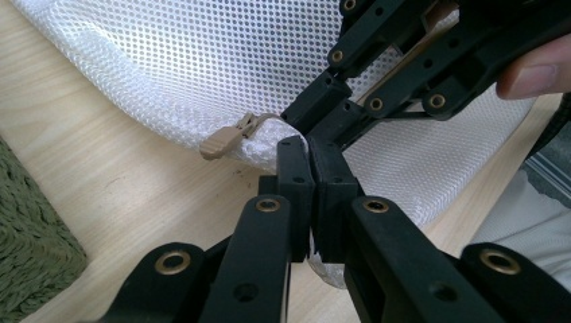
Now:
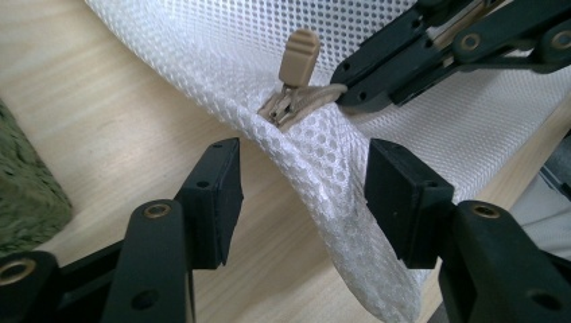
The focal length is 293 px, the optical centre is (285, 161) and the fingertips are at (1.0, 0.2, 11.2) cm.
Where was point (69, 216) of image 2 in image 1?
[84, 264]
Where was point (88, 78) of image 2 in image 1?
[96, 144]
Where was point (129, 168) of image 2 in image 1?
[133, 218]
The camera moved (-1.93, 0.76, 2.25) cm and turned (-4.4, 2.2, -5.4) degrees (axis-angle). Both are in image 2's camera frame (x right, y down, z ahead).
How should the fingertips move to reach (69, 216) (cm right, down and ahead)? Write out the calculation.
Match in image 1: (84, 264)
Lens distortion: small
Corrected for the turn = (84, 264) rotated by (4.4, -2.2, 5.4) degrees = (64, 222)
Disparity in y = 222 − 216 = 6 px, too small to triangulate
Depth ≈ 12.2 cm
Right of the camera = (x − centre x) × depth / focal length = (69 − 285) × 12.2 / 293 = -9.0 cm
Down from the camera = (y − centre y) × depth / focal length = (216 − 161) × 12.2 / 293 = 2.3 cm
From the fingertips = (right, down, depth) − fingertips = (-9.0, 2.3, 12.2) − (1.0, 0.2, 11.2) = (-10.0, 2.1, 1.0) cm
Between the fingers? no
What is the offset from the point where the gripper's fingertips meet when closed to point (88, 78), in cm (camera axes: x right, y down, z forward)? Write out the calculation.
Match in image 1: (96, 144)
Lens distortion: small
Corrected for the turn = (96, 144) rotated by (4.4, -2.2, 5.4) degrees = (81, 102)
Disparity in y = 102 − 78 = 24 px
Pixels from centre = 102 − 161 = -59 px
Depth = (focal length × move down − pixels from centre × move ahead) / disparity = (293 × 0.76 − (-59) × 2.25) / 24 = (222.68 − (-132.75)) / 24 = 355.43 / 24 = 14.8 cm
Right of the camera = (x − centre x) × depth / focal length = (88 − 285) × 14.8 / 293 = -10.0 cm
Down from the camera = (y − centre y) × depth / focal length = (78 − 161) × 14.8 / 293 = -4.2 cm
From the fingertips = (right, down, depth) − fingertips = (-10.0, -4.2, 14.8) − (1.0, 0.2, 11.2) = (-11.0, -4.4, 3.6) cm
Between the fingers? no
